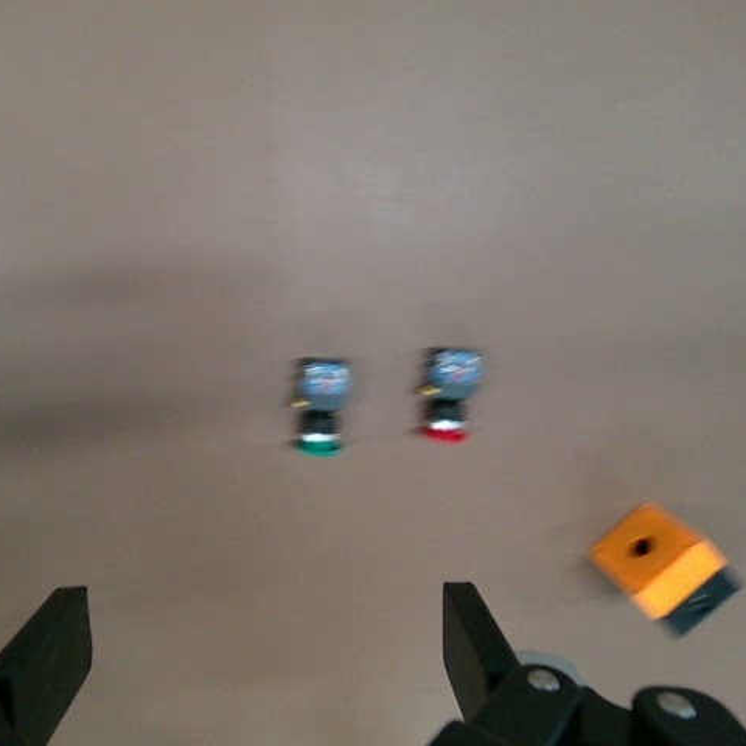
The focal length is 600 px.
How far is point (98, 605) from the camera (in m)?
0.542
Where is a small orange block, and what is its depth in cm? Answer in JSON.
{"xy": [667, 566], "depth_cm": 50.2}
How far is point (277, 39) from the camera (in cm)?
44.5
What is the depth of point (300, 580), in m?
0.555
